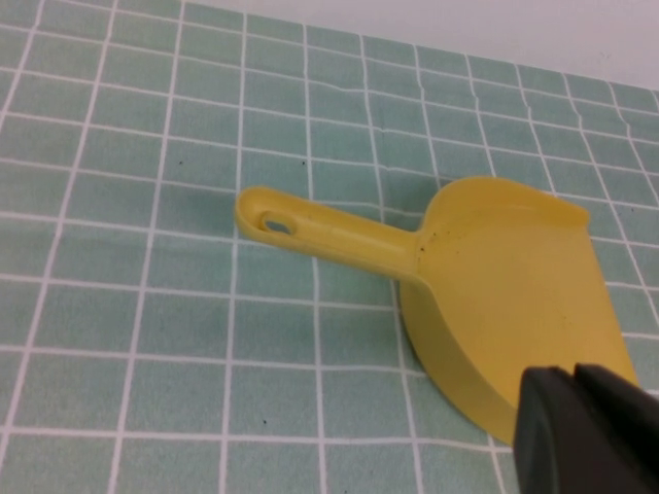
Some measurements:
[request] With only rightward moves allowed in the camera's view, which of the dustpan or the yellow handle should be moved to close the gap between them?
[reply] the yellow handle
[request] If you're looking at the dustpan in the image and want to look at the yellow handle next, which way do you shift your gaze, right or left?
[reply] left
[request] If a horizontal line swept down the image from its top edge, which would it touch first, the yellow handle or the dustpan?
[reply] the yellow handle
